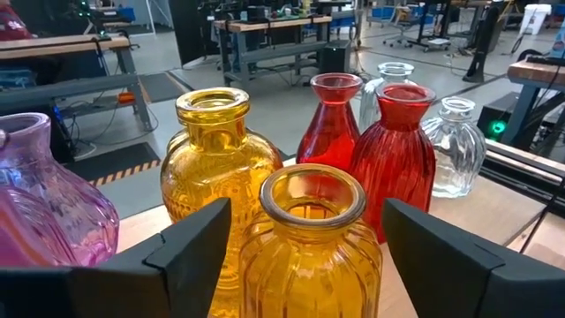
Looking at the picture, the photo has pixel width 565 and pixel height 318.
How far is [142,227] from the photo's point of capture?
23.8 centimetres

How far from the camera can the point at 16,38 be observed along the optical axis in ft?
8.891

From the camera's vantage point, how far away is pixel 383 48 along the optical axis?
5.373 metres

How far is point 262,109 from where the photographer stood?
3309 mm

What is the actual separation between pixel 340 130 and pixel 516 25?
22.931ft

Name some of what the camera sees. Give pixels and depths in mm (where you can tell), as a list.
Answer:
- pink vase (48,208): 157 mm
- clear vase (455,159)
- yellow vase (310,243): 91 mm

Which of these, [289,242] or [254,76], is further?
[254,76]

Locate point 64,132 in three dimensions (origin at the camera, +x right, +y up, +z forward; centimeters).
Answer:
(-182.1, 23.6, 234.7)

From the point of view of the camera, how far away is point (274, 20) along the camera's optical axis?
10.792 ft

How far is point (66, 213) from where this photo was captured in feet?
0.546

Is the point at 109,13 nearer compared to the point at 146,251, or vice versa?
the point at 146,251

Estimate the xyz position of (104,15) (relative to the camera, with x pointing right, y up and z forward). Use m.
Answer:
(-1.625, 1.319, 2.557)

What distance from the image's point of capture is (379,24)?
6.010 m

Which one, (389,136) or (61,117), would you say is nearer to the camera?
(389,136)

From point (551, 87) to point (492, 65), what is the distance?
13.038 feet

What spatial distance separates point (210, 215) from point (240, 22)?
11.773 ft

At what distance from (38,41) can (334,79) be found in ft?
10.388

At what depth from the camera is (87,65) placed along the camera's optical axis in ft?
8.676
